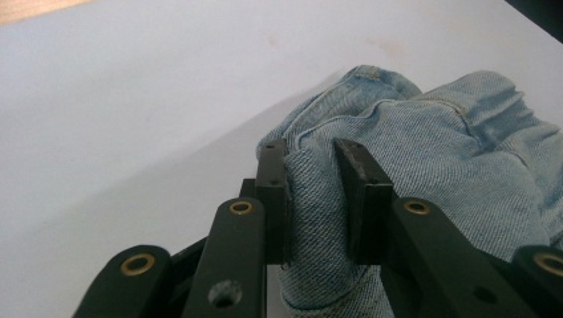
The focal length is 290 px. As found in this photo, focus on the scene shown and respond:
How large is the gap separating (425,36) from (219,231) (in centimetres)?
28.1

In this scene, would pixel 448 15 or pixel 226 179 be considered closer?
pixel 226 179

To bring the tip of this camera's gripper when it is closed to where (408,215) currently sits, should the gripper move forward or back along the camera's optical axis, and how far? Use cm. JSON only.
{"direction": "back", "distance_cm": 4.2}

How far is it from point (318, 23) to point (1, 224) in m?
0.226

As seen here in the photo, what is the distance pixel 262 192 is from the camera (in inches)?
3.10

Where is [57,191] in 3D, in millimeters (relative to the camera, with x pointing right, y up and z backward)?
(-98, -14, -124)

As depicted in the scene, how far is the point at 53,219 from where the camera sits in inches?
4.70

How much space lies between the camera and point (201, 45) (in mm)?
185

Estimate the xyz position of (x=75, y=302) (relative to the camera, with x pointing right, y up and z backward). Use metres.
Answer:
(-0.079, -0.055, -0.110)

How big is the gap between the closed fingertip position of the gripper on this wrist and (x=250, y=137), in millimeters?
61

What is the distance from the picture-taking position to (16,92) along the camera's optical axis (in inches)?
5.46

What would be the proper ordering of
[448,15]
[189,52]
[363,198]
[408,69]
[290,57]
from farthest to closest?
[448,15] → [408,69] → [290,57] → [189,52] → [363,198]

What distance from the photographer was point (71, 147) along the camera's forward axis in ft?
0.440

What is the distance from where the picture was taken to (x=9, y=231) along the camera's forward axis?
4.47 inches

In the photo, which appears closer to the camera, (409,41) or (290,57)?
(290,57)

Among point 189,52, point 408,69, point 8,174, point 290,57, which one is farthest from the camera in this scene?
point 408,69

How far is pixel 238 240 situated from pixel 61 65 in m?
0.155

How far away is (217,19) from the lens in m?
0.199

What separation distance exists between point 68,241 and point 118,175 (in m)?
0.033

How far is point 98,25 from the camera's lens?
0.169 meters

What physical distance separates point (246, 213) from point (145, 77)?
0.423 feet

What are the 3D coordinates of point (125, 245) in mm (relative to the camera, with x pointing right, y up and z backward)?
(-67, -37, -123)

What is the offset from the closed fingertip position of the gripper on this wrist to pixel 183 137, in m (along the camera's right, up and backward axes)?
(-0.062, 0.014, -0.041)

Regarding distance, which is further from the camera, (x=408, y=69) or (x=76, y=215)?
(x=408, y=69)

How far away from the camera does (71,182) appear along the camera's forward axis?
128mm

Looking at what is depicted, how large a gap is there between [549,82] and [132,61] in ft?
1.248

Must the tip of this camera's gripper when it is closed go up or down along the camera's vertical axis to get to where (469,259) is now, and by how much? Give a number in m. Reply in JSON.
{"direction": "down", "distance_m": 0.017}
